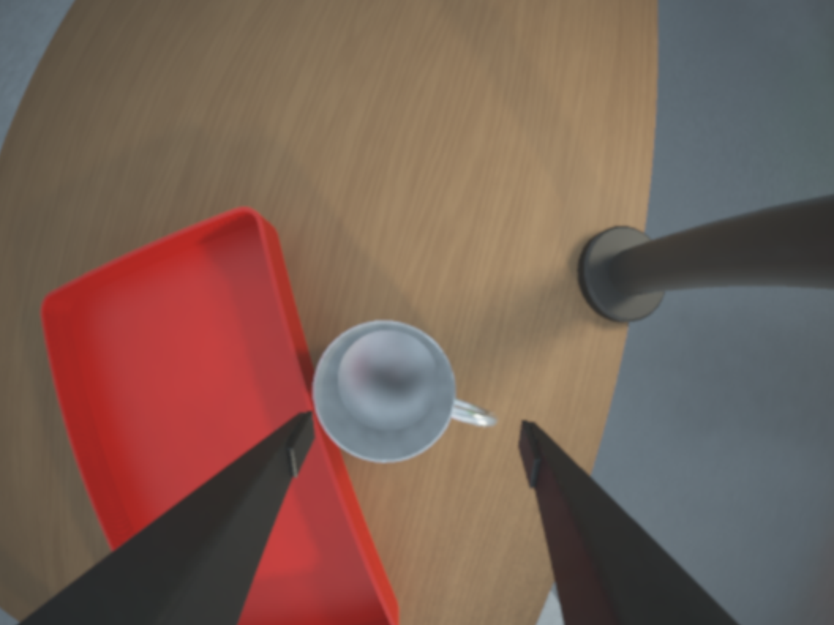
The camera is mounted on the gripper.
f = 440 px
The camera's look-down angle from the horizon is 87 degrees.
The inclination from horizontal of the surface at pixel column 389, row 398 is 0 degrees.
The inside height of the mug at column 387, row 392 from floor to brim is 78 mm.
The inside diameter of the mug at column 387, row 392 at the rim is 95 mm.
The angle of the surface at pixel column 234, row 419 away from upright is 90 degrees.
